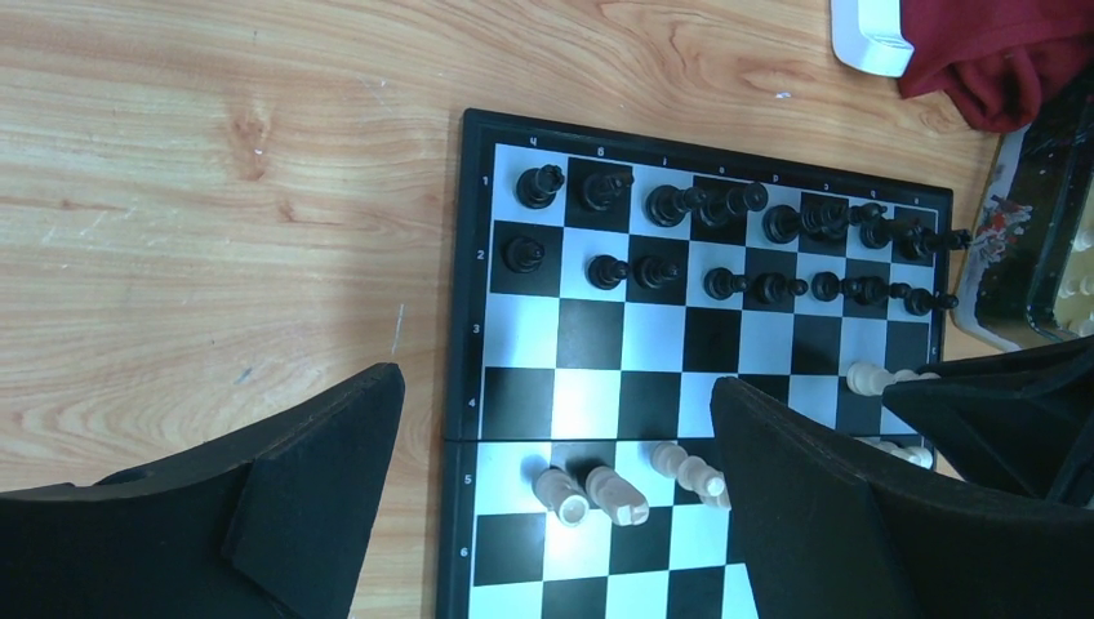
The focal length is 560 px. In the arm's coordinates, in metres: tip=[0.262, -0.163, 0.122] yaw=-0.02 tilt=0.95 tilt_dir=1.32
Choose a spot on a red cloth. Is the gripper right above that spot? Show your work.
Red cloth: at (1004, 50)
Spot straight below the gripper: (489, 365)
Offset right in the image ≈ 0.260 m
Offset up in the image ≈ 0.165 m
Image right, in the arm's axes = (cos(yaw), sin(yaw)) = (cos(-0.02), sin(-0.02)) = (1.000, -0.020)
Image up, in the arm's axes = (-sin(yaw), cos(yaw)) = (0.020, 1.000)
Move = offset right × image right + offset up × image up = 0.260 × (1.000, -0.020) + 0.165 × (0.020, 1.000) = (0.263, 0.160) m
New position = tip + move = (0.262, -0.163) + (0.263, 0.160) = (0.525, -0.003) m
Distance to move = √(0.263² + 0.160²) = 0.308 m
Lined up (within 0.02 m)? 0.308 ≥ 0.02, so no
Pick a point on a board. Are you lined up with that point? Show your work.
Board: at (586, 364)
Spot straight below the gripper: (489, 365)
Offset right in the image ≈ 0.044 m
Offset up in the image ≈ 0.001 m
Image right, in the arm's axes = (cos(yaw), sin(yaw)) = (cos(-0.02), sin(-0.02)) = (1.000, -0.020)
Image up, in the arm's axes = (-sin(yaw), cos(yaw)) = (0.020, 1.000)
Move = offset right × image right + offset up × image up = 0.044 × (1.000, -0.020) + 0.001 × (0.020, 1.000) = (0.044, 0.000) m
New position = tip + move = (0.262, -0.163) + (0.044, 0.000) = (0.306, -0.163) m
Distance to move = √(0.044² + 0.000²) = 0.044 m
Lined up (within 0.02 m)? 0.044 ≥ 0.02, so no
